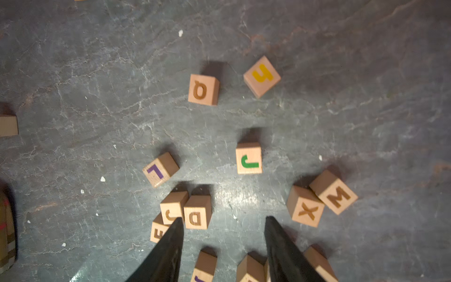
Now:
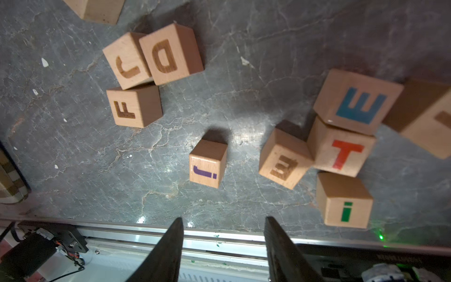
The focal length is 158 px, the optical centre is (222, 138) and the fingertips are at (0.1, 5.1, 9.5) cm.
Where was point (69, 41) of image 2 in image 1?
[129, 175]
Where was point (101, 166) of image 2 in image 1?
[110, 253]
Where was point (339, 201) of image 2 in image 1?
out of view
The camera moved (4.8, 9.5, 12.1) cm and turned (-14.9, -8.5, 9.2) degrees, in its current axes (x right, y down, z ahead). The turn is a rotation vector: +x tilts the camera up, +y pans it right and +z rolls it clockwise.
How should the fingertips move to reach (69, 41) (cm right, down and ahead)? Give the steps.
Match in image 1: (129, 175)
Lens distortion: small, but non-square pixels can throw off triangulation
Depth ≈ 15.6 cm
Right of the camera ≈ -15.2 cm
Down from the camera ≈ -8.9 cm
From the fingertips = (right, down, depth) - fingertips = (-15.2, -8.9, 15.6) - (0.1, 5.1, 9.5) = (-15.3, -14.0, 6.1) cm
If I closed now, would that point be between the fingertips? no
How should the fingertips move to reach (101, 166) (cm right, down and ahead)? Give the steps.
Match in image 1: (110, 253)
Lens distortion: small
Without the rotation = (110, 253) rotated by (14.9, 8.5, -9.2) degrees = (167, 204)
Disparity in x = 167 - 101 = 66 px
Pixels from centre = 167 - 222 = -55 px
Depth = (focal length × move right - pixels from centre × move ahead) / disparity = (158 × 4.8 - (-55) × 12.1) / 66 = (758.4 - (-665.5)) / 66 = 1423.9 / 66 = 21.6 cm
Right of the camera = (x - centre x) × depth / focal length = (101 - 222) × 21.6 / 158 = -16.5 cm
Down from the camera = (y - centre y) × depth / focal length = (166 - 138) × 21.6 / 158 = 3.8 cm
From the fingertips = (right, down, depth) - fingertips = (-16.5, 3.8, 21.6) - (0.1, 5.1, 9.5) = (-16.6, -1.3, 12.1) cm
If I closed now, would that point be between the fingertips? no
